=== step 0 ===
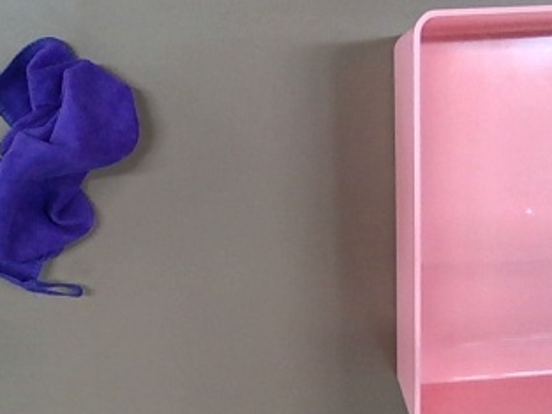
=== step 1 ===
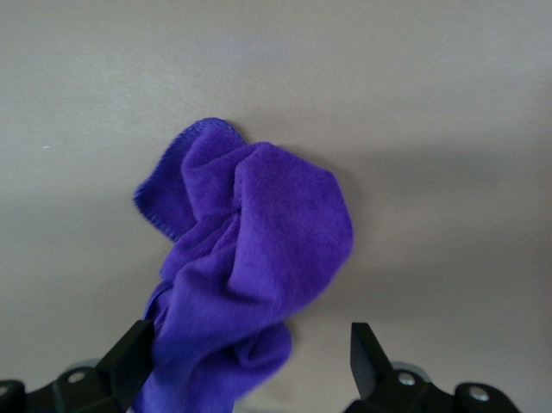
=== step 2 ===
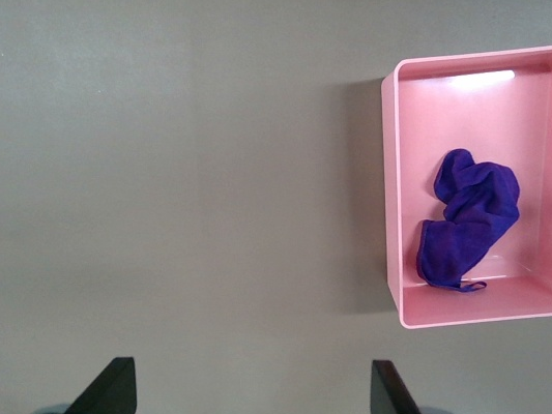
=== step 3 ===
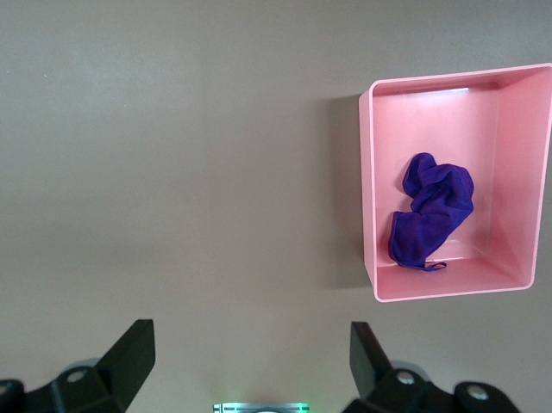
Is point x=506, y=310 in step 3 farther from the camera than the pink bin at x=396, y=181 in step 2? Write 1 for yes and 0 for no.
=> 1
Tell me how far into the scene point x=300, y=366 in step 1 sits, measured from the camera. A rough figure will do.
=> approximately 9 in
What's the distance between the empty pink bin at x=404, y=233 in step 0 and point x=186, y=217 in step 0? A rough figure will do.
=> approximately 7 in
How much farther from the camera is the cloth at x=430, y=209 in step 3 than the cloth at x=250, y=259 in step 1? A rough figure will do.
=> 15 in
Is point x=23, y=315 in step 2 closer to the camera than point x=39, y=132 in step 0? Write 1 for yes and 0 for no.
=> 0
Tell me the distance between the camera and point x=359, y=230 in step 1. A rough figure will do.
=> approximately 8 in
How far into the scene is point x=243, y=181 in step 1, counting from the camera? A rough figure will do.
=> approximately 6 in
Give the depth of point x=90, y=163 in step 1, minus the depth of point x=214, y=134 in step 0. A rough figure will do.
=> -14 in
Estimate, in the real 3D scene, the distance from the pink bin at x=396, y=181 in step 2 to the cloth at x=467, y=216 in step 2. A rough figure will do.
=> approximately 5 in
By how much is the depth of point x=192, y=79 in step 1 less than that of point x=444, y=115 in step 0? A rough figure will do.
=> 15 in
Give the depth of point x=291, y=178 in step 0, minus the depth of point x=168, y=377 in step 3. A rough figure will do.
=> -4 in
